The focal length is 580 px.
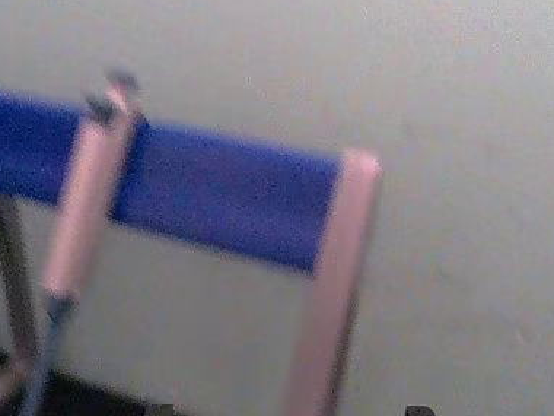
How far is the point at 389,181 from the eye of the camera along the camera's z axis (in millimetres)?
429

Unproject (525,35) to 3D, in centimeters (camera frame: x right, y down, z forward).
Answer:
(16.5, -11.4, 39.0)

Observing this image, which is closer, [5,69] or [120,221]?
[120,221]

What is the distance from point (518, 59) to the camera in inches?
15.47

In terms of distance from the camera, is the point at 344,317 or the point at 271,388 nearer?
the point at 344,317

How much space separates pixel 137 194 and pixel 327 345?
147 millimetres

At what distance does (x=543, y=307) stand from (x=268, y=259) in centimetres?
21.7

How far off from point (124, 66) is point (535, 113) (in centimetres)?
31.5

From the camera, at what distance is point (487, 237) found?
41.6 cm

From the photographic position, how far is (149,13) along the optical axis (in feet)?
1.512

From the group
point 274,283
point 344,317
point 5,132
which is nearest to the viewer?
point 344,317

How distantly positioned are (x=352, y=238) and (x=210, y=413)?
27.9cm

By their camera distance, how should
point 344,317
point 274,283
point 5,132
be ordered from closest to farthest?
1. point 344,317
2. point 5,132
3. point 274,283

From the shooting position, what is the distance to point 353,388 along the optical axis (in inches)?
18.21

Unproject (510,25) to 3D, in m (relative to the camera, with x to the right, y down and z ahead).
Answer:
(0.156, -0.121, 0.391)

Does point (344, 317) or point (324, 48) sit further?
point (324, 48)

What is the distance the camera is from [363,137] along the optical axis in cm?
43.0

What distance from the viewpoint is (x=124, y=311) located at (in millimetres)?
517

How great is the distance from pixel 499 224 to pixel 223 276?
22.1 cm

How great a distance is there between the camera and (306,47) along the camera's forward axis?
43.1 cm

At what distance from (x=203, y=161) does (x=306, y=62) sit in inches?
5.32

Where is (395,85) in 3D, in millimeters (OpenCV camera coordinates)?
(85, -87, 417)

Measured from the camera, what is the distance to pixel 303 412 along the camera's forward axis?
31.3cm
